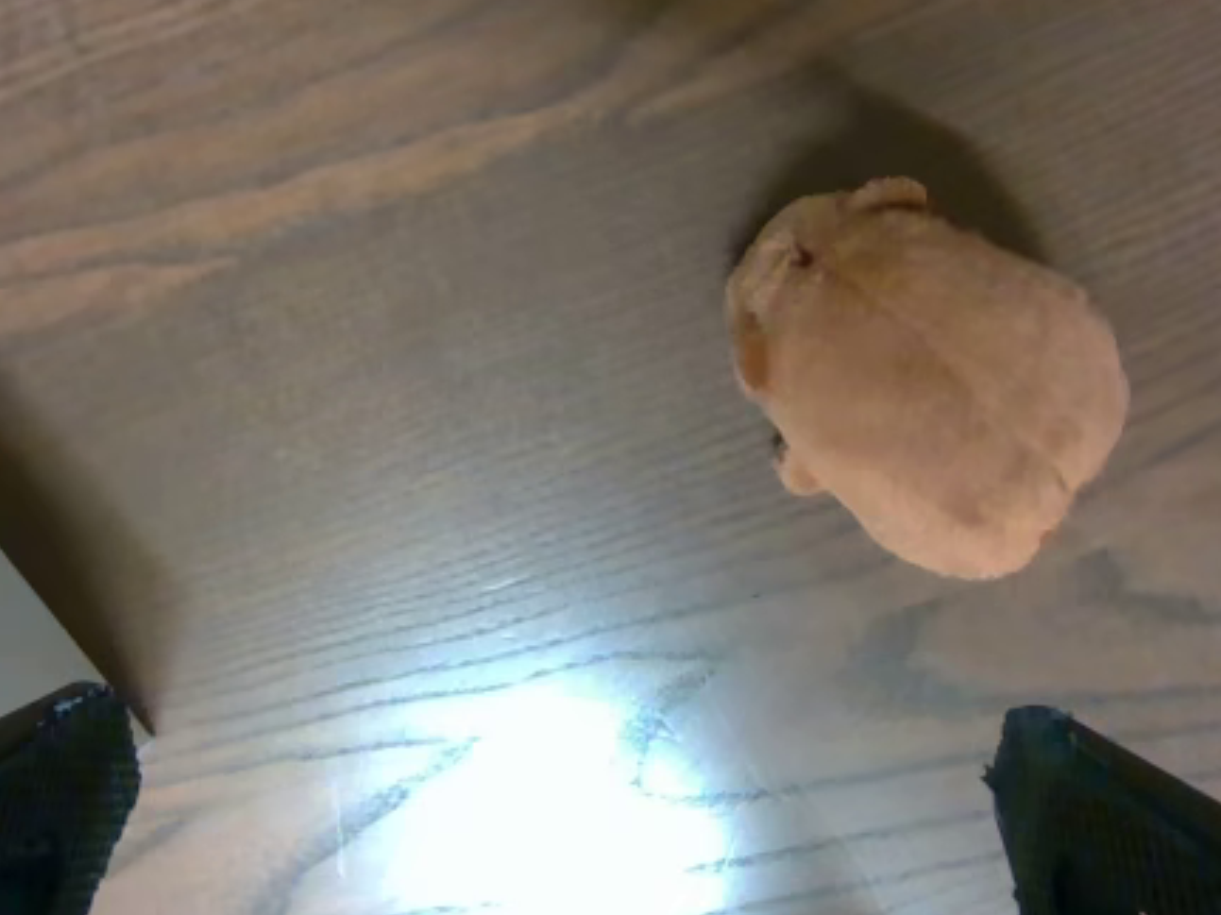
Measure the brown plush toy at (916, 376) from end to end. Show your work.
Real span ≈ 10.7 cm
Opposite edges: (739, 263), (1083, 484)
Span in the image = √((1083 − 739)² + (484 − 263)²) = 409 px
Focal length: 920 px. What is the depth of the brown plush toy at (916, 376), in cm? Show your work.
Depth = focal length × real span ÷ span in the image = 920 × 10.7 ÷ 409 = 24.1 cm
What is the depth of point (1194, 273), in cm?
28.8
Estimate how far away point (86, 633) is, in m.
0.33
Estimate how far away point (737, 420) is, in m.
0.30
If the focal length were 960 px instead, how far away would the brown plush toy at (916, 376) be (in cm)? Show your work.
Depth = focal length × real span ÷ span in the image = 960 × 10.7 ÷ 409 = 25.1 cm
